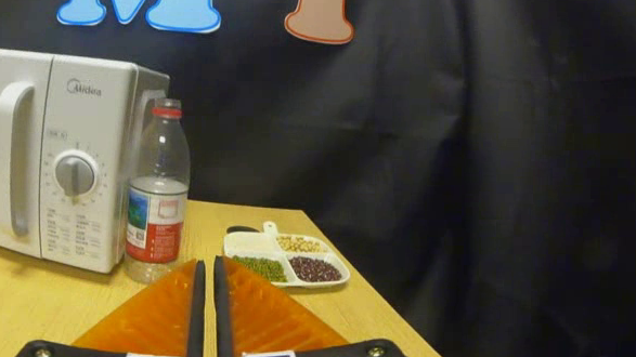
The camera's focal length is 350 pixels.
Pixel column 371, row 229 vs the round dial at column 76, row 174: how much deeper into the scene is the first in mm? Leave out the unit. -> 536
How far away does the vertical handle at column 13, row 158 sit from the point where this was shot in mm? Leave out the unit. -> 225
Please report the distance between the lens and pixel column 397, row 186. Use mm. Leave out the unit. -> 777
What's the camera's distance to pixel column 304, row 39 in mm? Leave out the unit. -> 655
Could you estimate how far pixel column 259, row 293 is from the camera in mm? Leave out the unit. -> 120
